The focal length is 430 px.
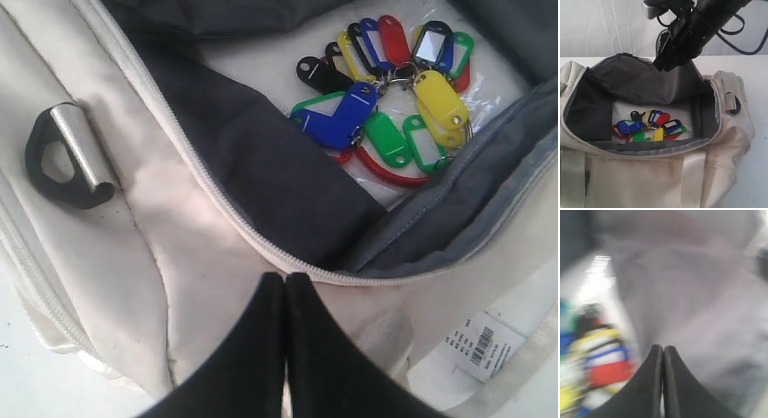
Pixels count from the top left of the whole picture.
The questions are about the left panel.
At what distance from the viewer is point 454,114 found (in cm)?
30.8

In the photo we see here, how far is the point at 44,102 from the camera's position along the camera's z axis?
185 millimetres

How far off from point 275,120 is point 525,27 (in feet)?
0.680

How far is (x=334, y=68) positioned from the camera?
0.322m

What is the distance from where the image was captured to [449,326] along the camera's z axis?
321 mm

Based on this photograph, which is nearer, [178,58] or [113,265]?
[113,265]

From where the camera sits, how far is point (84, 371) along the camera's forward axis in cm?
30.7

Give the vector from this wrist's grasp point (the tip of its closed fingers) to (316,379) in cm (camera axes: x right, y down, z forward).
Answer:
(0.4, -0.2, -5.1)

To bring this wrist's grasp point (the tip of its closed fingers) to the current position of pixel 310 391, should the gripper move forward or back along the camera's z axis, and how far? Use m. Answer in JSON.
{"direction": "back", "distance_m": 0.054}

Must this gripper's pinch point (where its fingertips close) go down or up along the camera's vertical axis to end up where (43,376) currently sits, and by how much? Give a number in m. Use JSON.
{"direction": "down", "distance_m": 0.100}

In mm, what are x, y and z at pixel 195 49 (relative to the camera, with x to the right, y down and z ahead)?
(-61, -104, 321)

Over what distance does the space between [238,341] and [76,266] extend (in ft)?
0.330

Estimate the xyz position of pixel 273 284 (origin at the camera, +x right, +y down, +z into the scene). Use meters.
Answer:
(-0.001, 0.024, 0.106)

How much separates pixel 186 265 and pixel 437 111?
0.227 metres

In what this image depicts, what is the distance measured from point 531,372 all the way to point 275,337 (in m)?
0.320

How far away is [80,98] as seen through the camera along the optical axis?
0.185 meters

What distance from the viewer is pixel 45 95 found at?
186 mm

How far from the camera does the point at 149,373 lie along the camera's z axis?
149 mm

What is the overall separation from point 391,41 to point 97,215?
0.813 ft

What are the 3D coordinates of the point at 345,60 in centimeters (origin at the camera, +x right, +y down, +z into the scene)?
(5.1, -9.7, 32.5)

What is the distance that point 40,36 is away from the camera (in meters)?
0.192

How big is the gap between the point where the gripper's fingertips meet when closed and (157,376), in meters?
0.062

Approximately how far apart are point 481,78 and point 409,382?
23.9 cm

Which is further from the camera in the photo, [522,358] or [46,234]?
[522,358]
